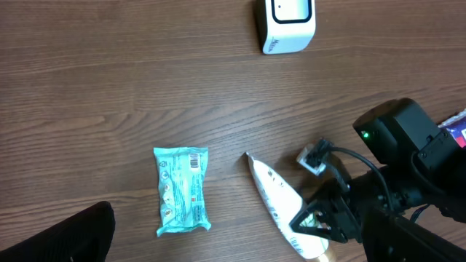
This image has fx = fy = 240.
Prompt: What's the camera's distance to the packet at column 182, row 161? Use m.
Response: 0.368 metres

Prompt: How far left/right must the TCP travel to sit in line with the packet at column 182, row 161? Use m.
Response: 0.081 metres to the left

